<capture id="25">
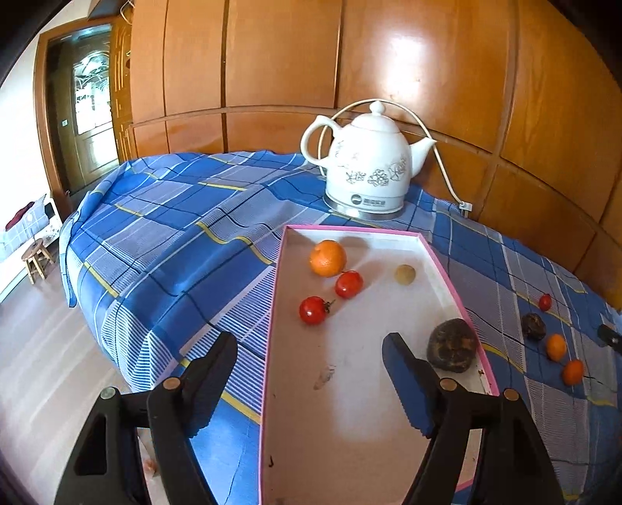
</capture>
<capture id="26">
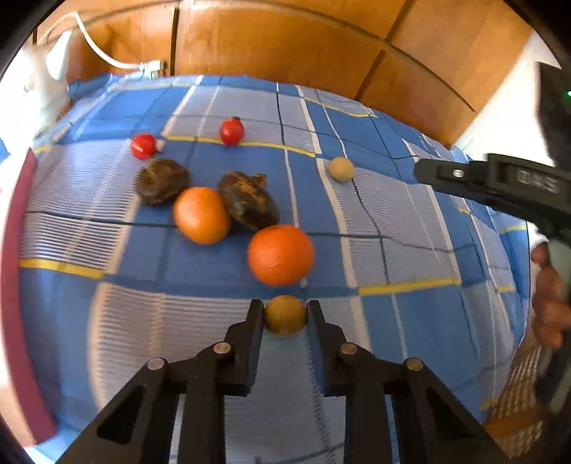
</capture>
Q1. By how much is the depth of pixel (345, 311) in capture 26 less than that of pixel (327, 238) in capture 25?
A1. 6.4 inches

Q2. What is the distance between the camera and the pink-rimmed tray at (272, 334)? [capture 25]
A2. approximately 7.4 inches

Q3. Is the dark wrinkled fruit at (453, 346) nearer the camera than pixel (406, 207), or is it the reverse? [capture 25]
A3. the dark wrinkled fruit at (453, 346)

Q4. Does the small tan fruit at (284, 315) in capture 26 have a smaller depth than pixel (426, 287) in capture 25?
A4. yes

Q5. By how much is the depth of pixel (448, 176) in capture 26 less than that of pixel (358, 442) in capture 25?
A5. 1.4 inches

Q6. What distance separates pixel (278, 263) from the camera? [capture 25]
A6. approximately 9.6 inches

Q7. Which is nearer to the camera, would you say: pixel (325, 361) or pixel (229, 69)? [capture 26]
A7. pixel (325, 361)

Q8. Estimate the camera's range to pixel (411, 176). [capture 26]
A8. approximately 10.7 inches

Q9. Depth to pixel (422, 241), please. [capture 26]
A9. approximately 8.5 inches

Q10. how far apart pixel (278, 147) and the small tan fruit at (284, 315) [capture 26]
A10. approximately 7.1 inches

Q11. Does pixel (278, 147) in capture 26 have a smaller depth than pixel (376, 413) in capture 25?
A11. no

